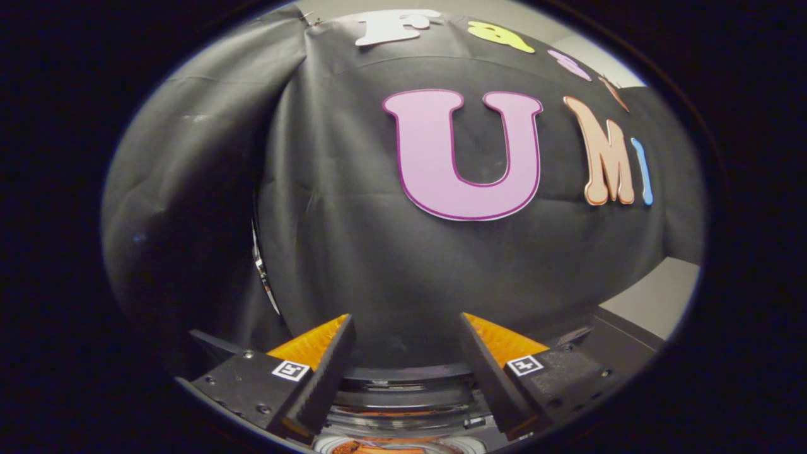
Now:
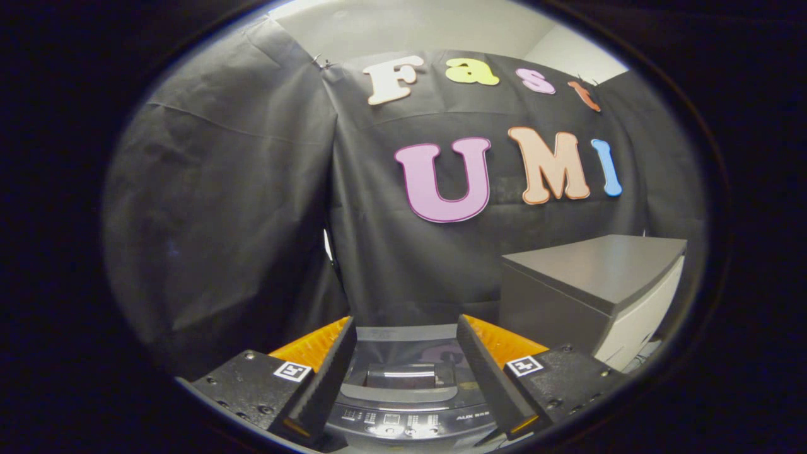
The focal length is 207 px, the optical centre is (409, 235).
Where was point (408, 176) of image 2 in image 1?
[403, 137]
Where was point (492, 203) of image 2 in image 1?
[539, 195]
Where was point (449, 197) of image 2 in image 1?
[474, 178]
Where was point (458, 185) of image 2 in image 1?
[491, 159]
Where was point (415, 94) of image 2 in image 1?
[426, 38]
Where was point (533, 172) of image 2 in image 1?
[594, 159]
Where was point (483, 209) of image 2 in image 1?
[528, 204]
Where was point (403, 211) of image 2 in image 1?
[390, 196]
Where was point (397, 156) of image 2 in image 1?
[388, 104]
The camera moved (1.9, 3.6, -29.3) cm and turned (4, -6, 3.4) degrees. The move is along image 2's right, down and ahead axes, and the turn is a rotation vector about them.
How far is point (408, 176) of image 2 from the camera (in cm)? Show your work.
Same point in image 1: (403, 137)
Lens distortion: too large to triangulate
Depth by eye ≈ 64.5 cm
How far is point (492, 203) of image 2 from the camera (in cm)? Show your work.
Same point in image 1: (539, 195)
Lens distortion: too large to triangulate
Depth by eye ≈ 60.2 cm
